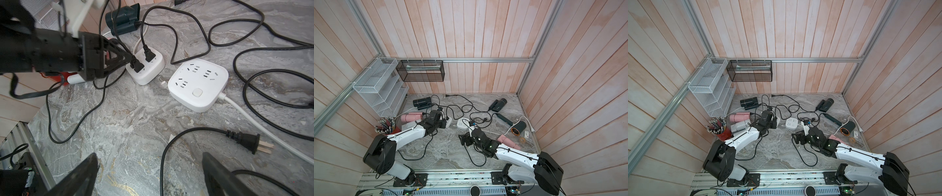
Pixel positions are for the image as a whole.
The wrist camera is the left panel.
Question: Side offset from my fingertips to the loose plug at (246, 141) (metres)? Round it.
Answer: I'd say 0.14 m to the right.

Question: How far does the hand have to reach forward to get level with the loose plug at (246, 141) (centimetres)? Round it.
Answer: 6 cm from the fingertips.

